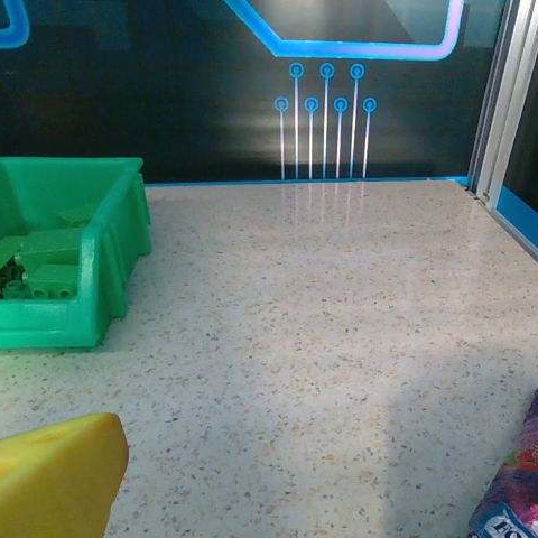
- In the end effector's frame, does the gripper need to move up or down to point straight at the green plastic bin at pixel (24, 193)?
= down
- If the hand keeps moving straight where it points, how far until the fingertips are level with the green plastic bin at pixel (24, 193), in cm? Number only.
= 29.6
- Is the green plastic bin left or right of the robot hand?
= left
